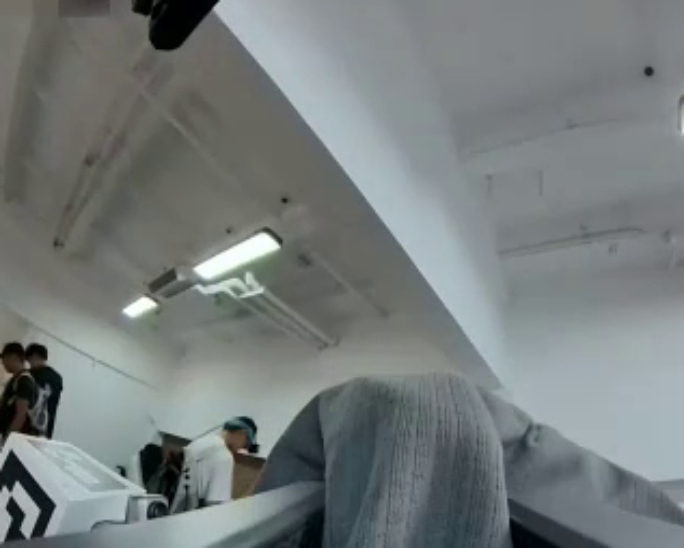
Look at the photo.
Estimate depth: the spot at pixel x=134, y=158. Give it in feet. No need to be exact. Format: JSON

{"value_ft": 10}

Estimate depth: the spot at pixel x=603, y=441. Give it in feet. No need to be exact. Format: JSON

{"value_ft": 5}

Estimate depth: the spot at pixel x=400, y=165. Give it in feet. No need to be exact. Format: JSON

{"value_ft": 5}

